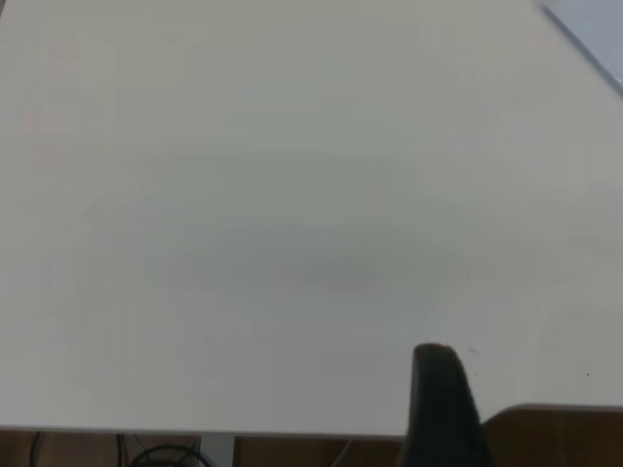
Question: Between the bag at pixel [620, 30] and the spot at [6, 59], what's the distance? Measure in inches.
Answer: They're about 21.6 in apart.

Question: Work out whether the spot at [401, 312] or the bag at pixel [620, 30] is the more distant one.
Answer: The bag at pixel [620, 30] is further.

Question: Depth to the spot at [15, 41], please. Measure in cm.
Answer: Roughly 60.2 cm from the viewpoint.

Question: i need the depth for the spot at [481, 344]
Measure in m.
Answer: The camera is 0.472 m from the spot at [481, 344].

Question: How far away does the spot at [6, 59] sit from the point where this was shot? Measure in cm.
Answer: Looks like 59.3 cm.

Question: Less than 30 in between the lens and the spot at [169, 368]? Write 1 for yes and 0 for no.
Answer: 1

